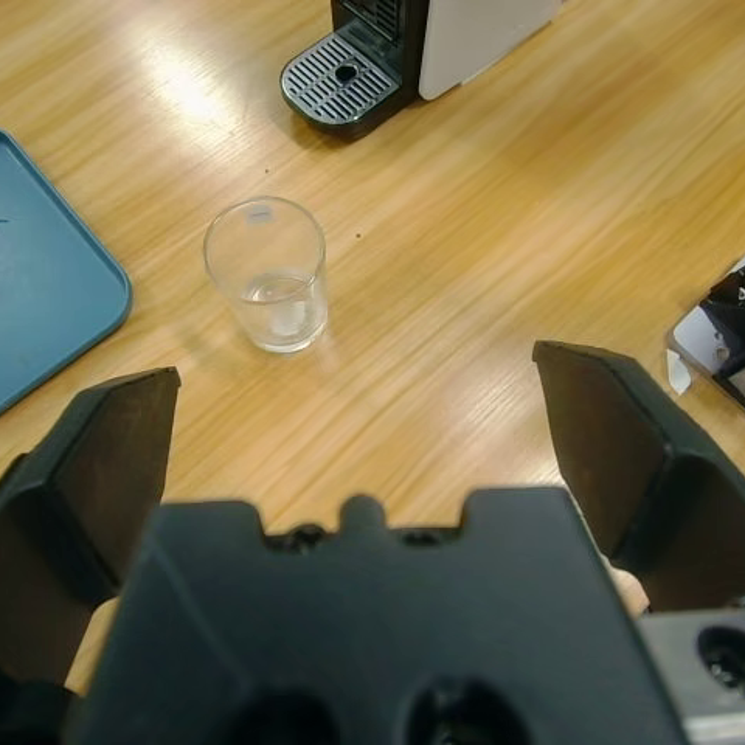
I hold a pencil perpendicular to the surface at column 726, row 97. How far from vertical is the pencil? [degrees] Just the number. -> 0
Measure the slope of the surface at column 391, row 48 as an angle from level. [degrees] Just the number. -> 89
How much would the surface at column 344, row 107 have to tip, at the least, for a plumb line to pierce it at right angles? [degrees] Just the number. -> 1
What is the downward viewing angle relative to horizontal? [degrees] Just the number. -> 71
